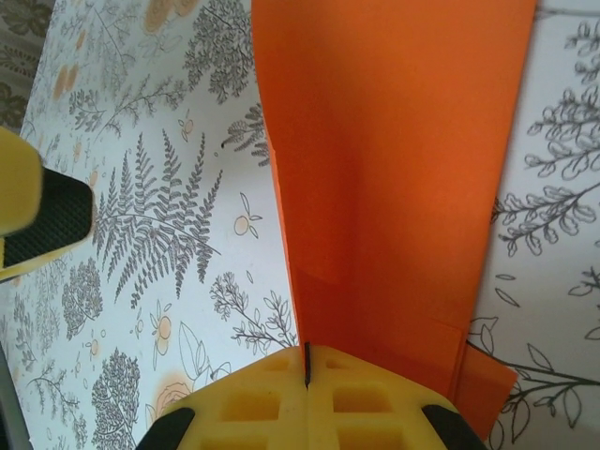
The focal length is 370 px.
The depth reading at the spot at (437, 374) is 8.7 cm.
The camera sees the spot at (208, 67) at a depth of 18.5 cm.
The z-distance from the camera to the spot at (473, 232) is 8.7 cm.
